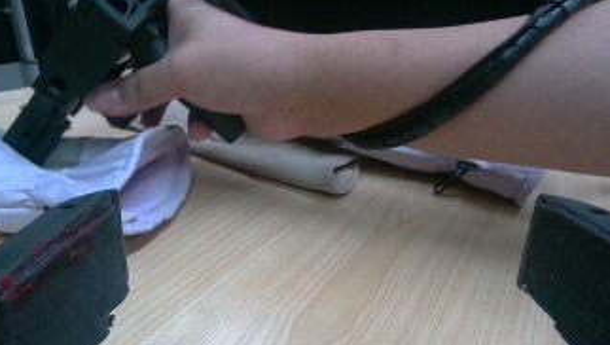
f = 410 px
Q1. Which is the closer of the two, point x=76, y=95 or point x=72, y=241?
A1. point x=72, y=241

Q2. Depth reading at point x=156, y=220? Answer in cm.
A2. approx. 22.3 cm

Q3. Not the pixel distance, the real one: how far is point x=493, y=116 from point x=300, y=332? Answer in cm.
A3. approx. 13.8 cm

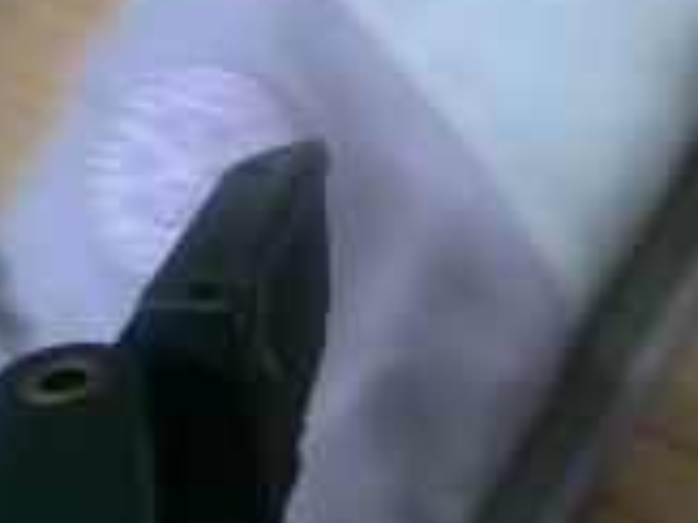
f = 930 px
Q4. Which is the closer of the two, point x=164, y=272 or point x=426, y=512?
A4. point x=164, y=272

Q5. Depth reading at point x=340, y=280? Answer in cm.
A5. approx. 9.8 cm

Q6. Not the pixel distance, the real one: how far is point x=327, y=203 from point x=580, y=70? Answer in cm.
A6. approx. 3.6 cm

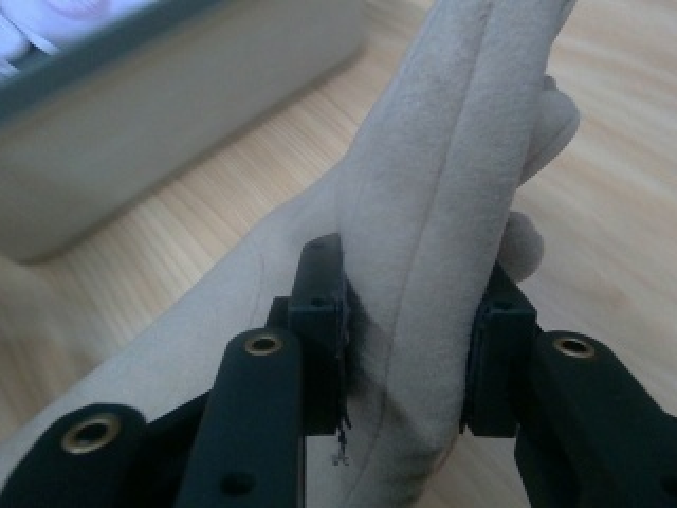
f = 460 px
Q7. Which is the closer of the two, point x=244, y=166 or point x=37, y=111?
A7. point x=37, y=111

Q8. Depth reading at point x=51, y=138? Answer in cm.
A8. approx. 19.5 cm

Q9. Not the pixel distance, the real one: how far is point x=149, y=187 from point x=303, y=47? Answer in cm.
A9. approx. 11.3 cm

